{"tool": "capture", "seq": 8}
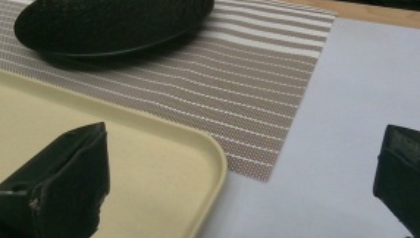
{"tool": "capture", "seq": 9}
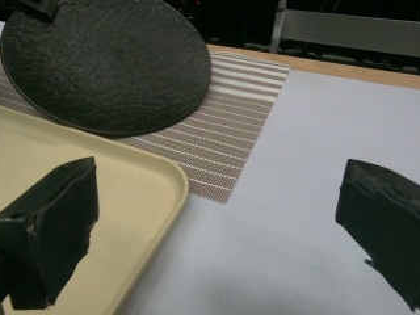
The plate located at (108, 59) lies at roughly 11.8 inches from the camera.
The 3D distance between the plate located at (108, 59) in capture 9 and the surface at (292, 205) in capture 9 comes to 9.4 inches.
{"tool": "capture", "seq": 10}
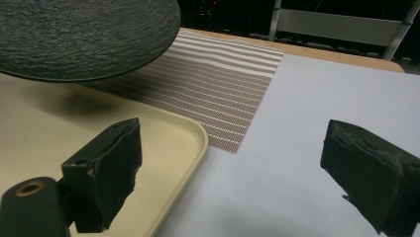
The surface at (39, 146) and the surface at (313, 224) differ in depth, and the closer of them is the surface at (313, 224).
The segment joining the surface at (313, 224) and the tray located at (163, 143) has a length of 5.5 inches.
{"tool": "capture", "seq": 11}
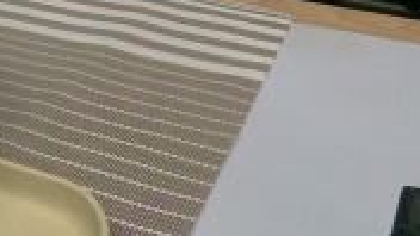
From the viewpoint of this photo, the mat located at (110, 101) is 11.1 inches away.
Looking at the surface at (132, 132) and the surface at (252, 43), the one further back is the surface at (252, 43).
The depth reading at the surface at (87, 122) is 10.4 inches.
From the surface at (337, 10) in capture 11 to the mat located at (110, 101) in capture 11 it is 10.3 inches.
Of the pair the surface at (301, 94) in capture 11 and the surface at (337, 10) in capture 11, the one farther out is the surface at (337, 10) in capture 11.
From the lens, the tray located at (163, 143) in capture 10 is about 8.1 inches away.
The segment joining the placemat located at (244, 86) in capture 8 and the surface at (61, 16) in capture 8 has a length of 9.1 inches.
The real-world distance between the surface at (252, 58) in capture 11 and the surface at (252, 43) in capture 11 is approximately 0.8 inches.
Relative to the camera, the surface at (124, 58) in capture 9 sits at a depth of 12.0 inches.
